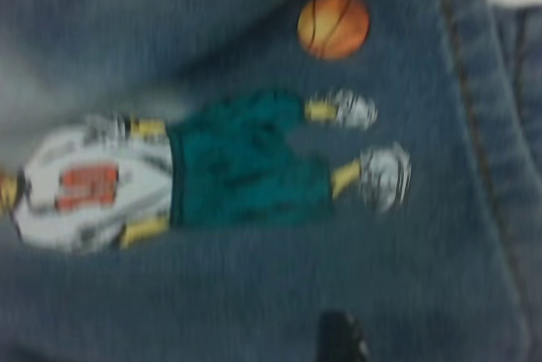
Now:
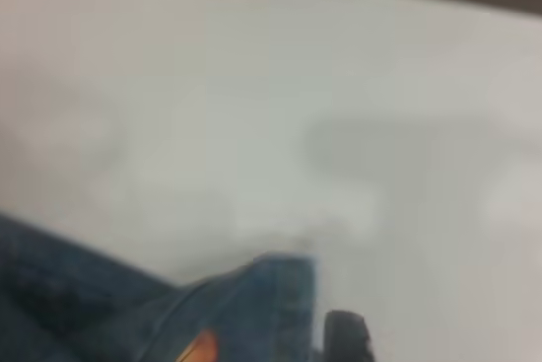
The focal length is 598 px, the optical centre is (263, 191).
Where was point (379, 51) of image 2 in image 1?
out of view
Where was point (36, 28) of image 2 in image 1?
out of view
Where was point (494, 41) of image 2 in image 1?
out of view
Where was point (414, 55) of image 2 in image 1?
out of view
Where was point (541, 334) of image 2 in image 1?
out of view
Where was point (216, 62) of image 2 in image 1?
out of view
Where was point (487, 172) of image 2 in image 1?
out of view
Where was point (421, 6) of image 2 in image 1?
out of view
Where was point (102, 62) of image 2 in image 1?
out of view
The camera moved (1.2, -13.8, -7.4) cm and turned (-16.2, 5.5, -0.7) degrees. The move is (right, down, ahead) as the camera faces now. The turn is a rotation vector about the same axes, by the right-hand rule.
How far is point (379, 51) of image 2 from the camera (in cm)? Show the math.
In image 1: out of view, so can't triangulate
Depth ≈ 30.3 cm
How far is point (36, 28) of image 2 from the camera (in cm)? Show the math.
In image 1: out of view, so can't triangulate
Depth ≈ 30.2 cm
